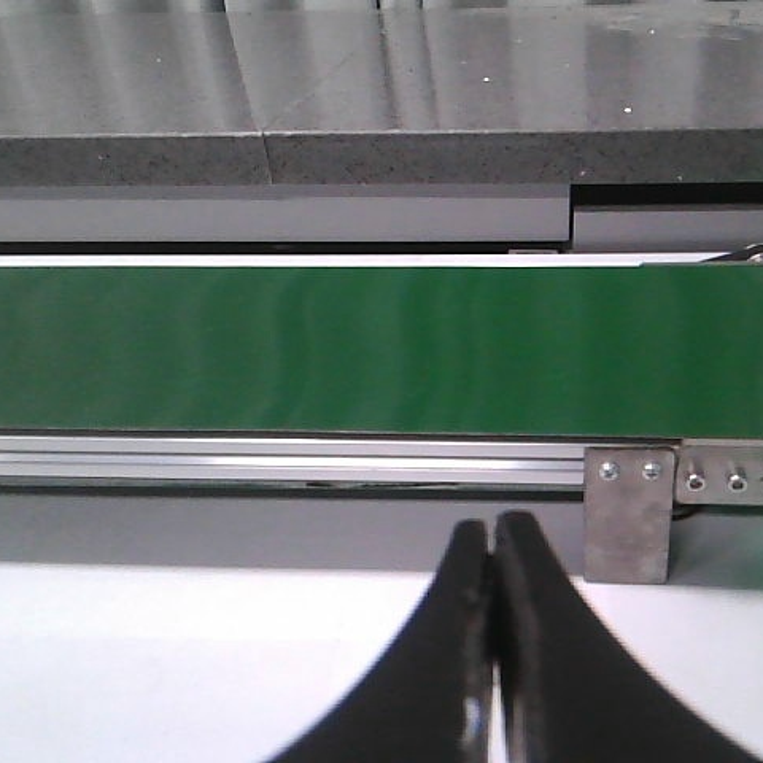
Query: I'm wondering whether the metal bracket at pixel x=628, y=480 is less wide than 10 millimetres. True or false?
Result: false
